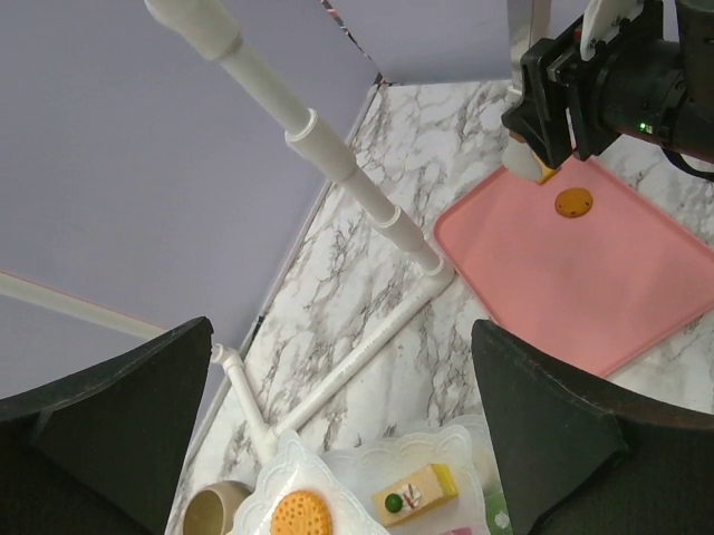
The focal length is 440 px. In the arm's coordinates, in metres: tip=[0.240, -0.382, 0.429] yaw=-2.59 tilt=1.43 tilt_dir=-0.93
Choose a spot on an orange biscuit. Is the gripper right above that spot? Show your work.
Orange biscuit: at (301, 513)
Spot straight below the gripper: (565, 459)
Error right in the picture ≈ -0.134 m
Error up in the picture ≈ -0.052 m
Picture right, in the arm's axes = (cos(yaw), sin(yaw)) = (cos(-2.59), sin(-2.59)) = (-0.852, -0.524)
Picture up, in the arm's axes = (-sin(yaw), cos(yaw)) = (0.524, -0.852)
Move = error right × picture right + error up × picture up = -0.134 × (-0.852, -0.524) + (-0.052) × (0.524, -0.852) = (0.087, 0.115) m
New position = tip + move = (0.240, -0.382) + (0.087, 0.115) = (0.327, -0.267) m
Length of the move = √(0.087² + 0.115²) = 0.144 m
Lined up (within 0.02 m)? 0.144 ≥ 0.02, so no
